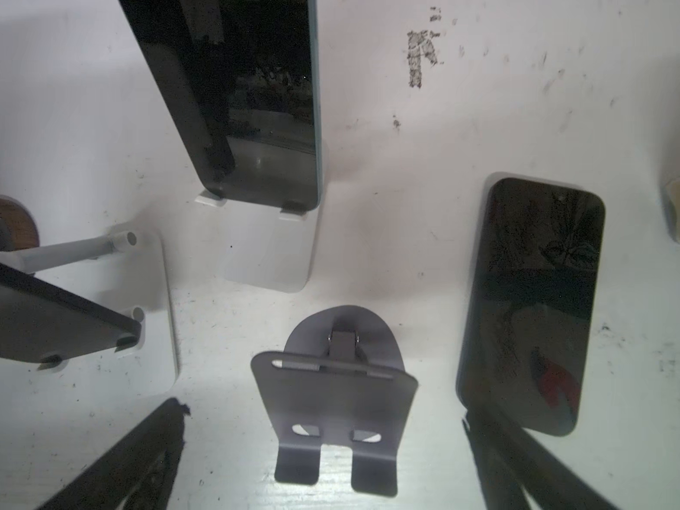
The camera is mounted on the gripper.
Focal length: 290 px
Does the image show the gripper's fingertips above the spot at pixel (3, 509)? Yes.
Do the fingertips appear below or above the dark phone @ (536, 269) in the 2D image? The fingertips appear below the dark phone @ (536, 269) in the 2D image.
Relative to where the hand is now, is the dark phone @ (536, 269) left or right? From what I can see, right.
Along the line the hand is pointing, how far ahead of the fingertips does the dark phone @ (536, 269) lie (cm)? About 10.2 cm.
